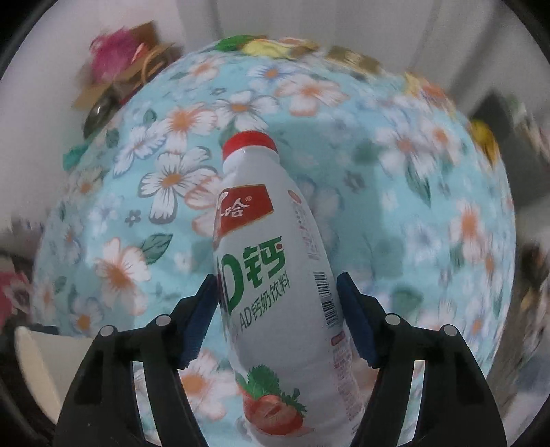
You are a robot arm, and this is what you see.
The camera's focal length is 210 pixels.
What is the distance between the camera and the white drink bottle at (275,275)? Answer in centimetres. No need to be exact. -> 8 cm
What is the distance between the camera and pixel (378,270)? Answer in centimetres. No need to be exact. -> 10 cm
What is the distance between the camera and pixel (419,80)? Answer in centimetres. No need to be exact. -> 14 cm
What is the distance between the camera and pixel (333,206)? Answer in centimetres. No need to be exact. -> 11 cm
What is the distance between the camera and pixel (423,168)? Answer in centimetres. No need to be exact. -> 11 cm
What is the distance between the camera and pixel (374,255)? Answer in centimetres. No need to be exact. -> 10 cm
